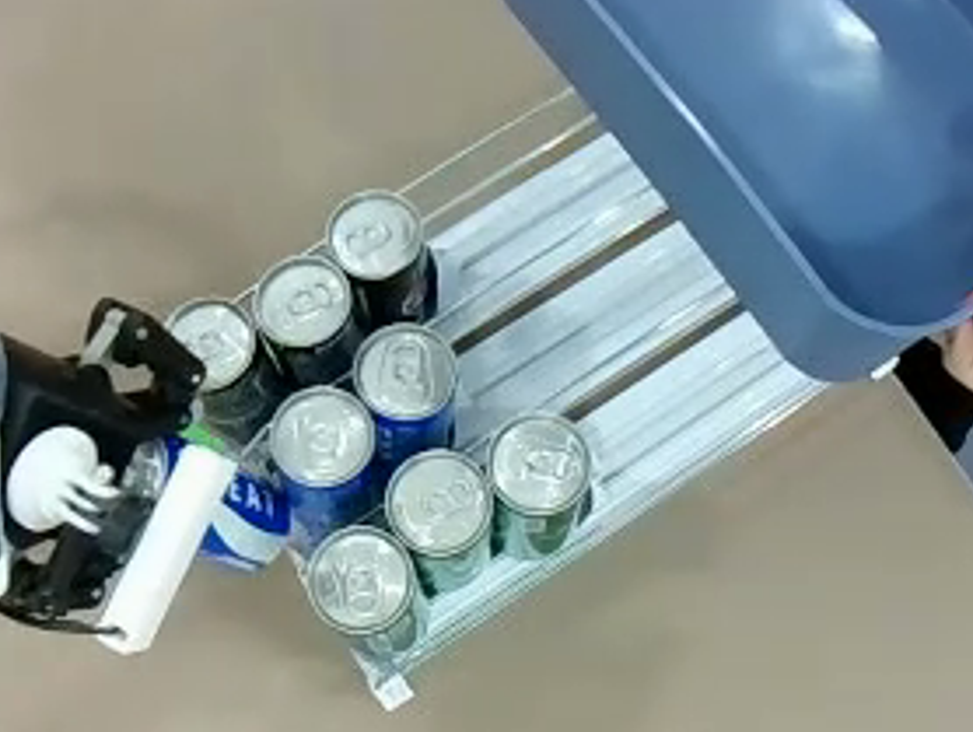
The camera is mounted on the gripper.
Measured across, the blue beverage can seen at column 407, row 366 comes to 4.9 centimeters.
